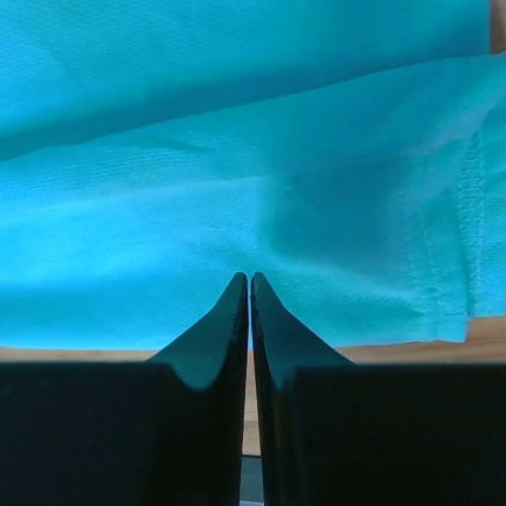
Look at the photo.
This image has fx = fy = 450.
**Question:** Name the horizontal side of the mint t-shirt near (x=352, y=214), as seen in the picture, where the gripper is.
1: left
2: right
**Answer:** 1: left

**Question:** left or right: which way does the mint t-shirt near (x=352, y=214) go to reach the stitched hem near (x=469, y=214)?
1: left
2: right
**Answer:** 2: right

